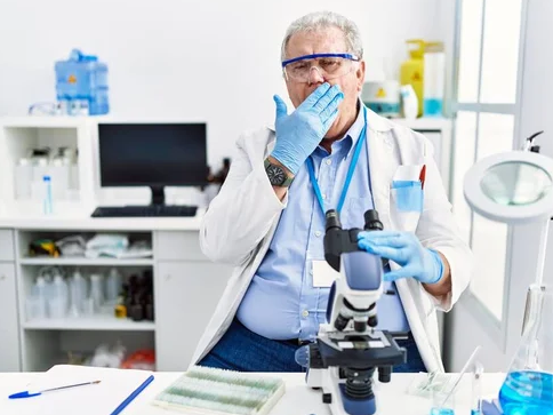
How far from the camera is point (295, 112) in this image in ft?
5.29

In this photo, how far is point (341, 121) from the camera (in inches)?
70.7

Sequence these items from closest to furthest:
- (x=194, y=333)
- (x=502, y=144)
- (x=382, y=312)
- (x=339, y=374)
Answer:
(x=339, y=374)
(x=382, y=312)
(x=502, y=144)
(x=194, y=333)

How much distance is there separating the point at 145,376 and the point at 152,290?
1758mm

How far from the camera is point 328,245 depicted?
1089 millimetres

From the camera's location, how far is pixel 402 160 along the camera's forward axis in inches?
69.8

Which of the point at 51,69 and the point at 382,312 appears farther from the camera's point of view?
the point at 51,69

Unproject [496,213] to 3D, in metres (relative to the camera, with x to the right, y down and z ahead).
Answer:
(0.35, 0.01, 0.96)

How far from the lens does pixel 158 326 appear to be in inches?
115

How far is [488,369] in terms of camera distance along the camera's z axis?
237 centimetres

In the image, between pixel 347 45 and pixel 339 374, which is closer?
pixel 339 374

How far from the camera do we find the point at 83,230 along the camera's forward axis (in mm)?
3035

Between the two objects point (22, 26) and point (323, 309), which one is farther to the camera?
point (22, 26)

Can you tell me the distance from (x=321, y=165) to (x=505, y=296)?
95 centimetres

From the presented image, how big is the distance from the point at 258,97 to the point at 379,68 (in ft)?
2.18

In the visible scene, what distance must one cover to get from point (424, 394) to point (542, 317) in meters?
0.28

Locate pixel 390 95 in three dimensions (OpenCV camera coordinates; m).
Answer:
(0.56, -0.55, 2.97)

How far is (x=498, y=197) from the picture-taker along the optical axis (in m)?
0.98

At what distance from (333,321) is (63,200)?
7.82 ft

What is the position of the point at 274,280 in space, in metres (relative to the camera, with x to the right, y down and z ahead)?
(0.00, 0.21, 1.72)

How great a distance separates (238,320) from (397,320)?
0.46m

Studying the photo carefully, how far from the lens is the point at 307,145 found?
1.59m

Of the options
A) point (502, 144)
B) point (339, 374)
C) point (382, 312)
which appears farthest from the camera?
point (502, 144)
